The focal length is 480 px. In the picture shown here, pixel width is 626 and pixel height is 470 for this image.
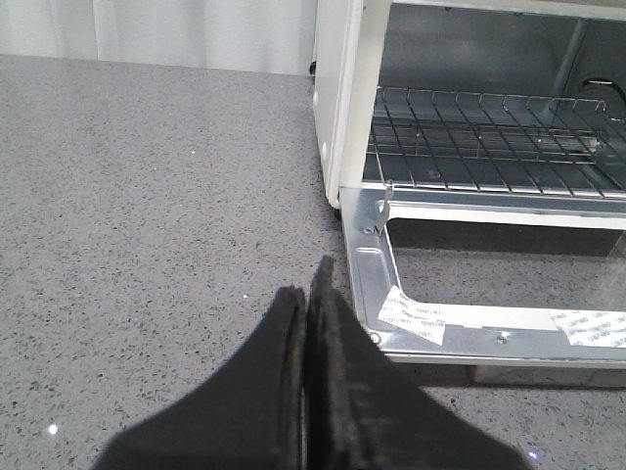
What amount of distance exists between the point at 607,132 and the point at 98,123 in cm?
54.7

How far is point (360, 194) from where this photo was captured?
0.384m

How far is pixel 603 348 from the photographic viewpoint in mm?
278

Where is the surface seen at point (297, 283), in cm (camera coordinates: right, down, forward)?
(-1.2, 5.1, 35.0)

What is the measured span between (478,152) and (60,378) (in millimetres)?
413

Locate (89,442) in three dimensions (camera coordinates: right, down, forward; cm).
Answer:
(-11.2, 11.4, 24.2)

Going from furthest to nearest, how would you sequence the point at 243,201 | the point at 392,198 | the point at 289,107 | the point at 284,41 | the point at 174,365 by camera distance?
the point at 284,41, the point at 289,107, the point at 243,201, the point at 392,198, the point at 174,365

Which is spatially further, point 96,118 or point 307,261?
point 96,118

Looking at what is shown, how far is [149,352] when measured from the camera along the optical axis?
0.290m

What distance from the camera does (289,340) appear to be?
9.2 cm

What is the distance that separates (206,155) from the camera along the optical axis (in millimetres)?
501

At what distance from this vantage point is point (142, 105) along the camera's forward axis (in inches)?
23.28

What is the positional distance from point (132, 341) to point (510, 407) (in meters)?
0.227

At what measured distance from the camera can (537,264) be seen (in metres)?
0.390

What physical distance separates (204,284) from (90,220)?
0.124 metres

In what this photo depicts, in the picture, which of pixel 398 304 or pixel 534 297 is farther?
pixel 534 297

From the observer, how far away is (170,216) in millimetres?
405

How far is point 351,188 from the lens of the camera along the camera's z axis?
1.279 ft

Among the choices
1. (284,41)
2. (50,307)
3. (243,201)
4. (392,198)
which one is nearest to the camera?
(50,307)

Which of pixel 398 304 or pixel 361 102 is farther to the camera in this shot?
pixel 361 102

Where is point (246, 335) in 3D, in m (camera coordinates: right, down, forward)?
(-0.043, 0.078, 0.306)

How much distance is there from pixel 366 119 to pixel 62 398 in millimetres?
264

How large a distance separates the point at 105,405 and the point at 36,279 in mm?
121
